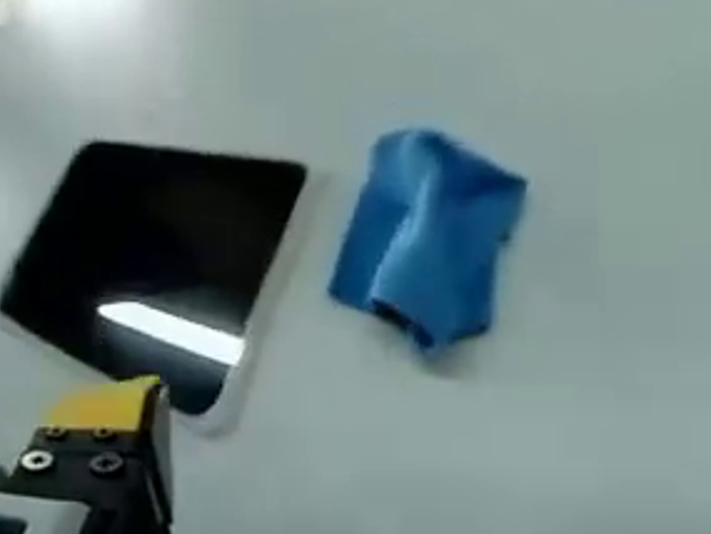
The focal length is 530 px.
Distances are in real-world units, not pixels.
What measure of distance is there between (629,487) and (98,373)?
278 millimetres

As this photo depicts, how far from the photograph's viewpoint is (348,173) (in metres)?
0.305

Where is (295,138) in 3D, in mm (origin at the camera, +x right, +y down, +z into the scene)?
(-39, -81, 330)

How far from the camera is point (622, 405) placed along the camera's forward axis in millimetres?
200

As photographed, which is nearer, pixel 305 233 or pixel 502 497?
pixel 502 497

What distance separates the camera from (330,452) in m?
0.231

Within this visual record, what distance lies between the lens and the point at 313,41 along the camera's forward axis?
14.94 inches

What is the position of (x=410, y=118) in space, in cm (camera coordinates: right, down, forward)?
(3.3, -9.0, 31.1)

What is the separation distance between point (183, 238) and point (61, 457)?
23.8 cm

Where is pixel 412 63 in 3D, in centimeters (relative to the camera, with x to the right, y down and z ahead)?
(3.8, -13.7, 33.6)

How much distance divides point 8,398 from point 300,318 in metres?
0.224

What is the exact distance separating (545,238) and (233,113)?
235mm

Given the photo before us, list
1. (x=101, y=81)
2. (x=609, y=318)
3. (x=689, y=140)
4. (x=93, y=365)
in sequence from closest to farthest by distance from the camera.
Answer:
(x=609, y=318)
(x=689, y=140)
(x=93, y=365)
(x=101, y=81)

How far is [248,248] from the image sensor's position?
0.293 meters

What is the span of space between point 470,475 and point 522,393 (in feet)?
0.140

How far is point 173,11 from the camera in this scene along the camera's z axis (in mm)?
481

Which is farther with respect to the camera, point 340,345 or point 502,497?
point 340,345

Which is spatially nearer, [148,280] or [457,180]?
[457,180]

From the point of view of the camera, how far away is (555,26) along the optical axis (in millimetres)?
317

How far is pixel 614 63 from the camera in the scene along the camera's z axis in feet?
0.939

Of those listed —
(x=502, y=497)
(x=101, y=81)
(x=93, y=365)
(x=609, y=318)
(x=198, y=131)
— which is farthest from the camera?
(x=101, y=81)

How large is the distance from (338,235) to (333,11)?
218mm

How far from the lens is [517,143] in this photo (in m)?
0.280
